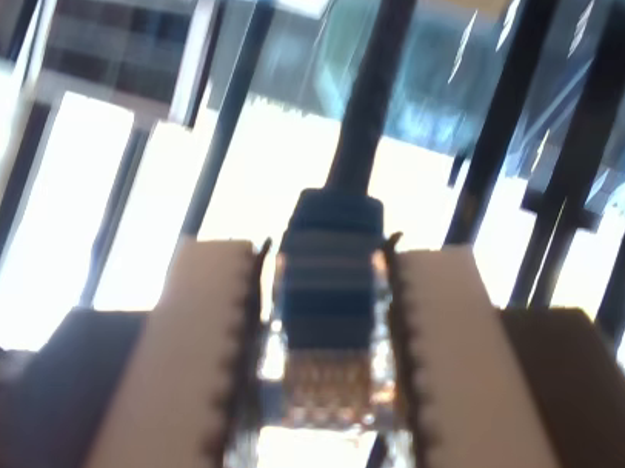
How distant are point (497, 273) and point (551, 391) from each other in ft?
7.622

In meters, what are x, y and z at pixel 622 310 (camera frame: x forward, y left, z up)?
(2.339, -0.780, -0.192)

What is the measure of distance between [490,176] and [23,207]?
1.202 metres

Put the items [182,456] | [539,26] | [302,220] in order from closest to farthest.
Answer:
[182,456] < [302,220] < [539,26]

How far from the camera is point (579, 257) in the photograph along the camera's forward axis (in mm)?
2368

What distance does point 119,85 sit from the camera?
7.163ft

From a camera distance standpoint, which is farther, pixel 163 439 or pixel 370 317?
pixel 370 317

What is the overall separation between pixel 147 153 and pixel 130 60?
1.251ft

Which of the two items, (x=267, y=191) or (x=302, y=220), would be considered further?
(x=267, y=191)

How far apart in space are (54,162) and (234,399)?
8.203 ft

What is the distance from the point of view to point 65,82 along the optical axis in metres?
2.211

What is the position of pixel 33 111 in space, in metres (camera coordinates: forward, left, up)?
(2.418, 0.704, 0.307)

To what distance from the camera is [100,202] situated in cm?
250.5

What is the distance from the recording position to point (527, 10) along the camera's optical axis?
2304 millimetres

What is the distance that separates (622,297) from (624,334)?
0.113 meters

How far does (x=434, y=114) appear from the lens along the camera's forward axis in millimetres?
2423

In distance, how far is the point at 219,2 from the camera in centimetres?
212.6

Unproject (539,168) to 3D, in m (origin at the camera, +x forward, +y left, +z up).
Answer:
(2.351, -0.570, 0.164)

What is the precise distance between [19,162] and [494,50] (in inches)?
48.77

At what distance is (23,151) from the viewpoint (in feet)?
7.969

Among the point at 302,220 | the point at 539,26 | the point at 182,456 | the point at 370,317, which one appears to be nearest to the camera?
the point at 182,456

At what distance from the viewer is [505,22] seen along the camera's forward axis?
2351mm
